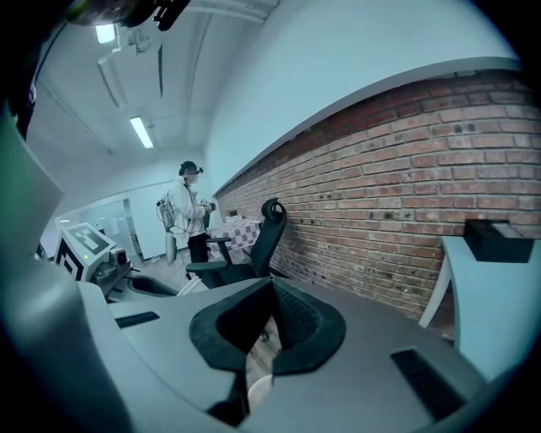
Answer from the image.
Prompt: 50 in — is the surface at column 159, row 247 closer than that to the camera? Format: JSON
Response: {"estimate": false}

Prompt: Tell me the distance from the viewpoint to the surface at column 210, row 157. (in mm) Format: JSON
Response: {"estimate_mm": 2765}

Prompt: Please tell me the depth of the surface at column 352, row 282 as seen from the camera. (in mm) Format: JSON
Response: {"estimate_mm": 741}

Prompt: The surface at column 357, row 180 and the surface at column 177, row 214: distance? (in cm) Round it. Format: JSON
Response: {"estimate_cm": 170}

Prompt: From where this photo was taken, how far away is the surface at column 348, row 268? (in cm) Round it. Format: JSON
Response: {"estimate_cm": 75}

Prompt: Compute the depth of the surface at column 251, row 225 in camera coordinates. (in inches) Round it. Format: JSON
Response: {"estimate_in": 60}

